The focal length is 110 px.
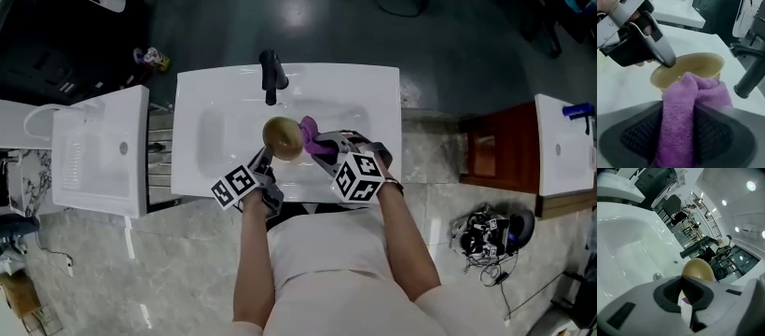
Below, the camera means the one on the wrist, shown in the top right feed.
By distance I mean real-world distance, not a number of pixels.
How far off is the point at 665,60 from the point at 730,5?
3.704ft

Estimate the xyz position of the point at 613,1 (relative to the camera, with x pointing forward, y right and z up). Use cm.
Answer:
(12.4, -10.5, 11.6)

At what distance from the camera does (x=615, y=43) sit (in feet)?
0.50

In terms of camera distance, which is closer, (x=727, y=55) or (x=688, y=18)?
(x=727, y=55)

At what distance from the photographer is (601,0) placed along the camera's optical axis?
0.12 metres

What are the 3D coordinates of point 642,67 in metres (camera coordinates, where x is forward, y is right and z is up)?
(0.285, -0.100, 0.040)

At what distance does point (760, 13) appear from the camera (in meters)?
0.89

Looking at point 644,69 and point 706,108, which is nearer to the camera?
point 706,108

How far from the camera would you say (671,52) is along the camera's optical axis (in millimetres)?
194

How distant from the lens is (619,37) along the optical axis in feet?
0.49

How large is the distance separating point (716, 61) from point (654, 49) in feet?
0.34

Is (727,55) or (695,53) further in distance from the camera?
(727,55)

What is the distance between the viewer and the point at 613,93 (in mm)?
221

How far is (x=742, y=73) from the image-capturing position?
33.0 cm

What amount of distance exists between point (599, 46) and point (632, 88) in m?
0.12

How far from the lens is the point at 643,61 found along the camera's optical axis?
7.71 inches

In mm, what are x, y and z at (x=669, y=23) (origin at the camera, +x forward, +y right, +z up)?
(587, -69, 345)

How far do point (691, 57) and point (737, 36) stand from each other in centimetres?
131.2

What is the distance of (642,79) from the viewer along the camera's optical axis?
25.9 cm

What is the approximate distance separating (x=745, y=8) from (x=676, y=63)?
126.7 centimetres

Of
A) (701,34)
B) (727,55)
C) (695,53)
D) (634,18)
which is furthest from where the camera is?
(701,34)

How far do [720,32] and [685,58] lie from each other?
110.9 cm

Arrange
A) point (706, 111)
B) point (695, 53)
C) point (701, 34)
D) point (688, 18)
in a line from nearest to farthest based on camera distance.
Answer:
point (706, 111) → point (695, 53) → point (701, 34) → point (688, 18)
